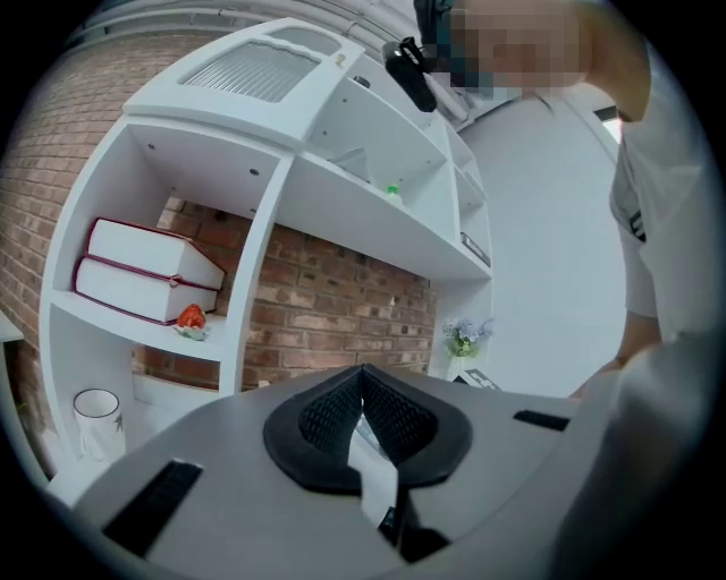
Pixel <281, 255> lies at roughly 0.459 meters from the camera.
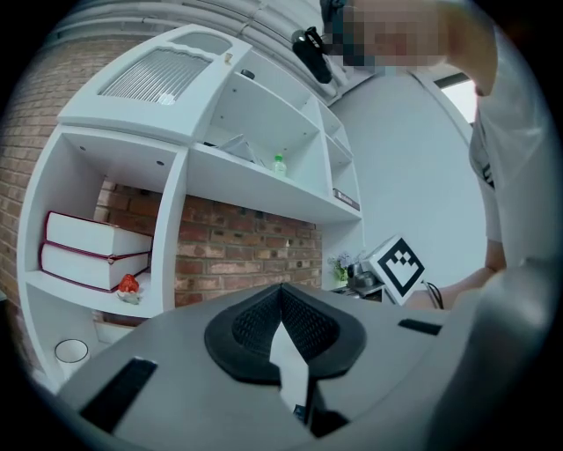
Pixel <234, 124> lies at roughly 0.454 meters from the camera.
